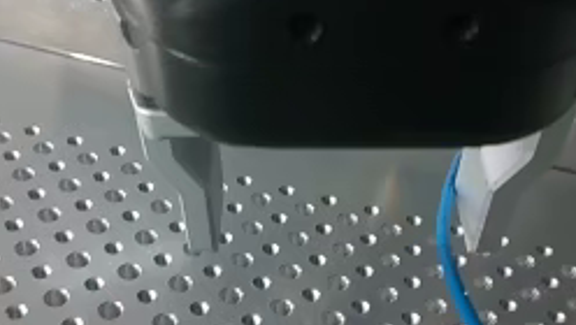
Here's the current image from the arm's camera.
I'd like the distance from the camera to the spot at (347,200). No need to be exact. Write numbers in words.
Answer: thirteen inches
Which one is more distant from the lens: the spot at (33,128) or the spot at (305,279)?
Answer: the spot at (33,128)
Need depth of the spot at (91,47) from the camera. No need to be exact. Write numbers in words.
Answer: fifteen inches
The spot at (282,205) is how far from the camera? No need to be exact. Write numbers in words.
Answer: twelve inches
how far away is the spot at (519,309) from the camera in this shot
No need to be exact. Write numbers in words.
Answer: eleven inches
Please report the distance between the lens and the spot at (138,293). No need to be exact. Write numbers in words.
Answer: ten inches
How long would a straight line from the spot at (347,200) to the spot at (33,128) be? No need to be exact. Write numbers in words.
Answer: six inches
